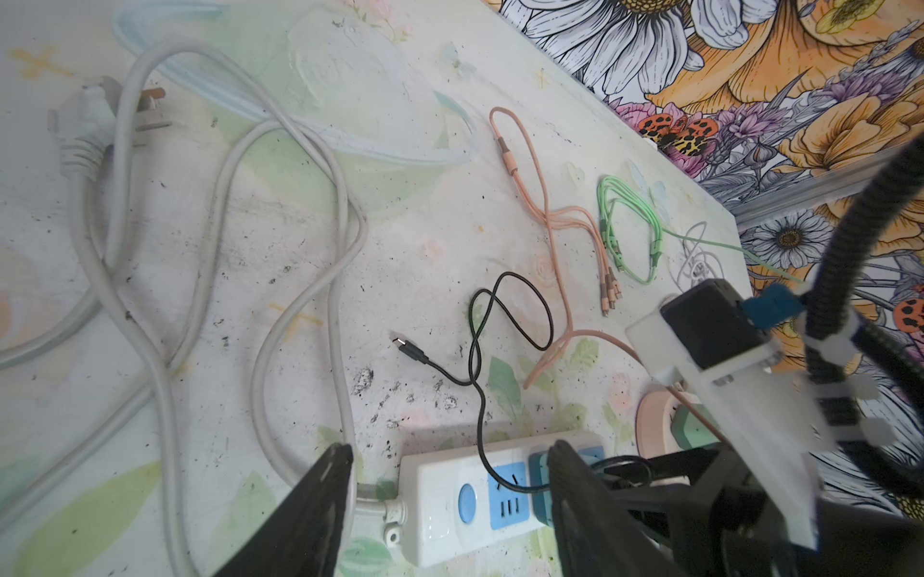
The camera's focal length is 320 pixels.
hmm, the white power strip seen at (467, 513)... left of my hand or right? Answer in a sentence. Relative to my fingers, the white power strip seen at (467, 513) is on my right.
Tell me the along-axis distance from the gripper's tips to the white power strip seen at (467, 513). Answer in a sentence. Ignoring sideways offset, the white power strip seen at (467, 513) is ahead of the fingertips along the tool axis by 2 inches.
